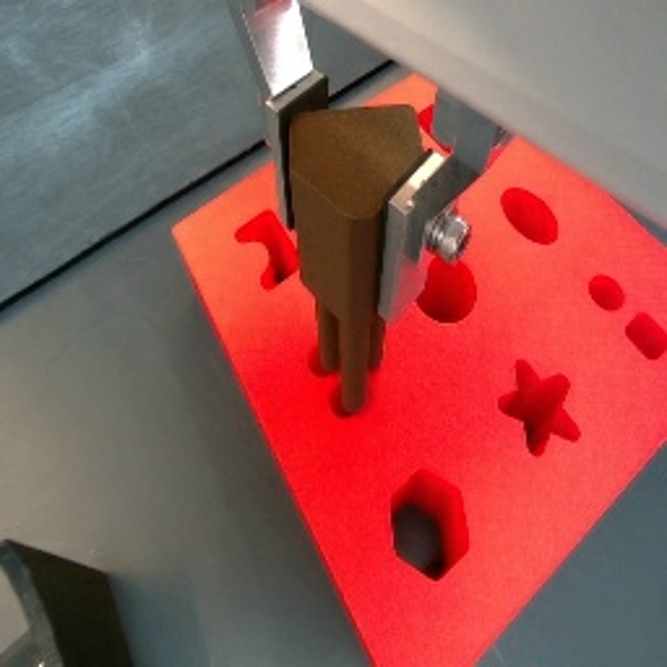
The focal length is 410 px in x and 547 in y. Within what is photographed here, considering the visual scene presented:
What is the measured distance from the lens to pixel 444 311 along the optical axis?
25.4 cm

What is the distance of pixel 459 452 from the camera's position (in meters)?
0.187

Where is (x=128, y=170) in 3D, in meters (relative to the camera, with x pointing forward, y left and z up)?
(0.303, 0.148, 0.092)

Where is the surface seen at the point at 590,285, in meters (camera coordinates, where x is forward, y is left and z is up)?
(0.224, -0.147, 0.020)

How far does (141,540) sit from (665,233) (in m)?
0.383

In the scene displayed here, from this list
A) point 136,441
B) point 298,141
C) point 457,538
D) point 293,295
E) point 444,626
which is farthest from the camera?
point 136,441

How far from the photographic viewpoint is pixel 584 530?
17.1cm

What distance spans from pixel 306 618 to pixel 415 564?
0.197ft

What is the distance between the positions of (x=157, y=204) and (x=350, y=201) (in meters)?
0.246

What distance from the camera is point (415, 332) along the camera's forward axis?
0.695 ft

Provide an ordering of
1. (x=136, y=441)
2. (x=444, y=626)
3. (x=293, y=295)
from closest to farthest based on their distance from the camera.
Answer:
1. (x=444, y=626)
2. (x=293, y=295)
3. (x=136, y=441)

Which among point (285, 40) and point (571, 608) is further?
point (571, 608)

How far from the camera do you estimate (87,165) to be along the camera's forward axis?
294 mm

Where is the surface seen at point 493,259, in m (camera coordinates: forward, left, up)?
(0.228, -0.094, 0.031)

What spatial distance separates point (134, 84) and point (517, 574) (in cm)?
33.6

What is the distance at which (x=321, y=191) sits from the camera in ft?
0.378

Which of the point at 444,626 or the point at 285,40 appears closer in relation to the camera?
the point at 285,40

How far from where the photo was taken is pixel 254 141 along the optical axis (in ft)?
1.094

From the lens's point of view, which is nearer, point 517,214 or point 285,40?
point 285,40

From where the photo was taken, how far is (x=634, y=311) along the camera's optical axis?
8.34 inches

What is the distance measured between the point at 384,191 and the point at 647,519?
0.712 feet

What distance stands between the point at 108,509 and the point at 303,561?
0.376ft

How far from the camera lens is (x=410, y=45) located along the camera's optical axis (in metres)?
0.079
